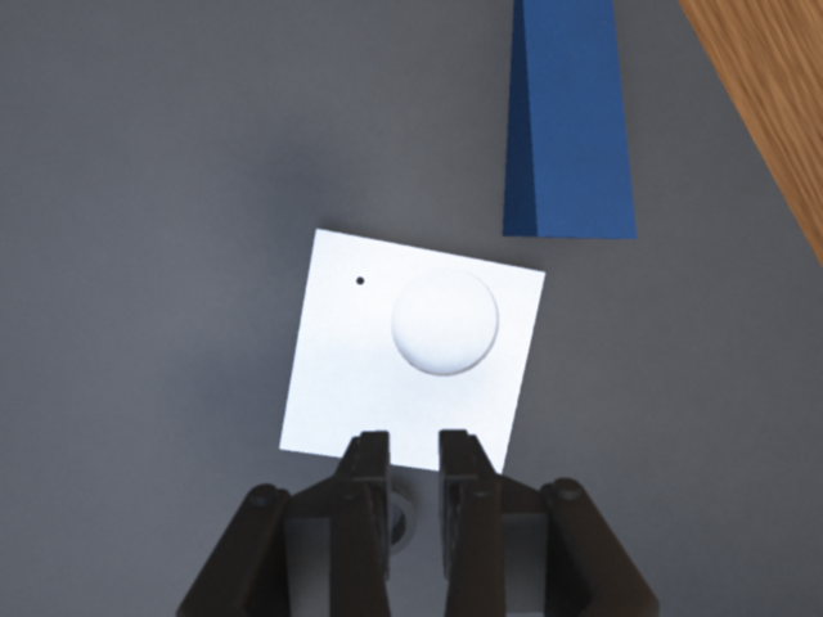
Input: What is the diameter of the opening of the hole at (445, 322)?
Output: 0.05 m.
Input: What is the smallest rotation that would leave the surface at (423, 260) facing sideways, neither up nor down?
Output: 90 degrees.
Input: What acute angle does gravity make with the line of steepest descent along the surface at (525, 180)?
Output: 0 degrees.
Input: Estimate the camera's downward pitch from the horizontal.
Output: 80 degrees.
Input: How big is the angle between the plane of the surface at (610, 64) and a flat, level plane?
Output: 20 degrees.
